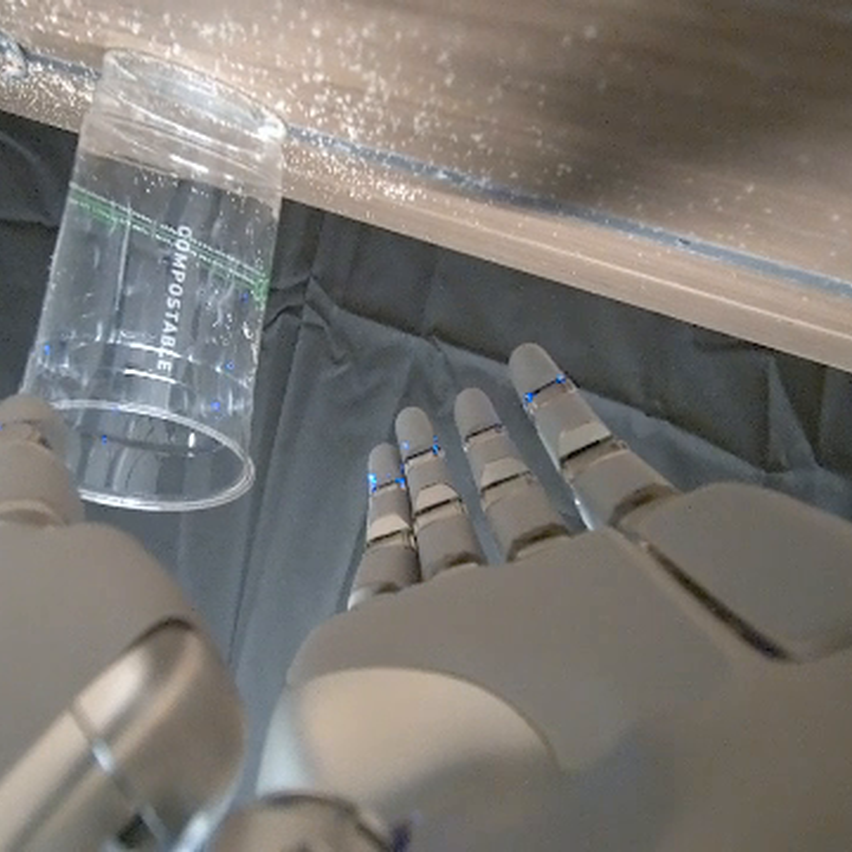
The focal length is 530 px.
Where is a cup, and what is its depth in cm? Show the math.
Pixel: (147, 339)
Edge pixels: (50, 271), (266, 293)
Apparent span = √((266 - 50)² + (293 - 271)²) = 217 px
Physical span ≈ 7.0 cm
Distance from the camera = focal length · physical span / apparent span = 530 · 7.0 / 217 = 17.1 cm
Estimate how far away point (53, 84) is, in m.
0.257
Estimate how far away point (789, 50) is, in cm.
6.2
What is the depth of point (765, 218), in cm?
12.1
